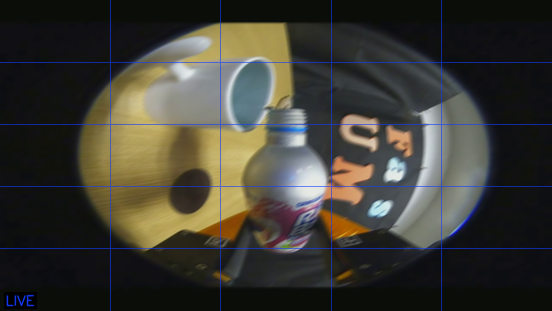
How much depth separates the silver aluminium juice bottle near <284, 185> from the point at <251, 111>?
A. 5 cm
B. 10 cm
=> A
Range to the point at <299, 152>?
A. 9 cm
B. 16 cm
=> A
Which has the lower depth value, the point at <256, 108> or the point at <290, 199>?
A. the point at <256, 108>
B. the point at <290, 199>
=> B
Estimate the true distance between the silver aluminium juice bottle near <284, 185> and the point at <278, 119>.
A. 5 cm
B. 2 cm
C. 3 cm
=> A
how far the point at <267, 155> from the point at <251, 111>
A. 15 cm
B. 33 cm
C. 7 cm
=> C
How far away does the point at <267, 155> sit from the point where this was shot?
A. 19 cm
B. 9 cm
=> B
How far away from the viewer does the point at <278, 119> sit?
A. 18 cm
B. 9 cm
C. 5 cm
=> B
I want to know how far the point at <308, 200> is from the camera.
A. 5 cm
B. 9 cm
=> B
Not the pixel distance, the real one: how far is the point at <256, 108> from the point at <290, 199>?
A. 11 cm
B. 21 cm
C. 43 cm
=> A
